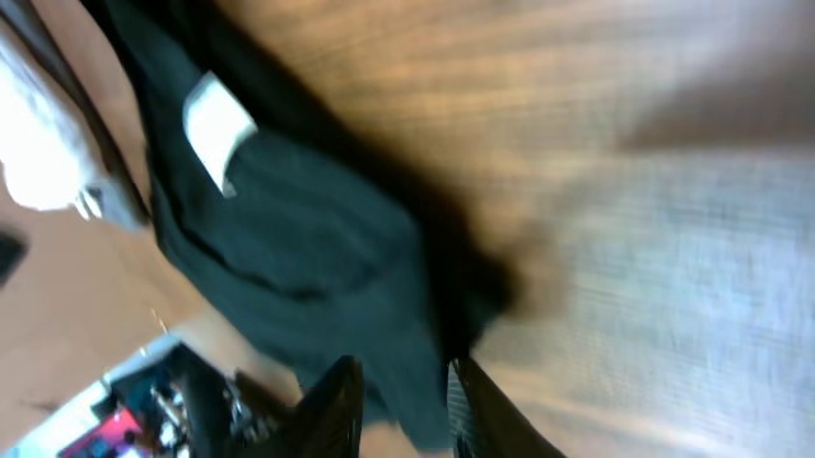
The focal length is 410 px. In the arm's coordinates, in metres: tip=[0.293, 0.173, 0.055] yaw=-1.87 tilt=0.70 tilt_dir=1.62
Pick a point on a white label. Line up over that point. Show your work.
White label: pixel (219, 125)
Spot straight below the gripper: (529, 238)
Error right in the image: about -0.114 m
Error up in the image: about 0.020 m
Image right, in the arm's axes = (cos(yaw), sin(yaw)) = (cos(-1.87), sin(-1.87)) = (-0.295, -0.956)
Image up, in the arm's axes = (-sin(yaw), cos(yaw)) = (0.956, -0.295)
Move = error right * image right + error up * image up = -0.114 * (-0.295, -0.956) + 0.020 * (0.956, -0.295) = (0.053, 0.103) m
Target = tip + move = (0.293, 0.173) + (0.053, 0.103) = (0.346, 0.276) m
Distance to move = sqrt(0.053^2 + 0.103^2) = 0.116 m
Already lined up (within 0.02 m)? 0.116 >= 0.02, so no
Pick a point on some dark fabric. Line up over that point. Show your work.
Dark fabric: pixel (333, 277)
Spot straight below the gripper: (529, 238)
Error right in the image: about -0.060 m
Error up in the image: about -0.028 m
Image right, in the arm's axes = (cos(yaw), sin(yaw)) = (cos(-1.87), sin(-1.87)) = (-0.295, -0.956)
Image up, in the arm's axes = (-sin(yaw), cos(yaw)) = (0.956, -0.295)
Move = error right * image right + error up * image up = -0.060 * (-0.295, -0.956) + (-0.028) * (0.956, -0.295) = (-0.009, 0.066) m
Target = tip + move = (0.293, 0.173) + (-0.009, 0.066) = (0.284, 0.239) m
Distance to move = sqrt((-0.009)^2 + 0.066^2) = 0.067 m
Already lined up (within 0.02 m)? 0.067 >= 0.02, so no
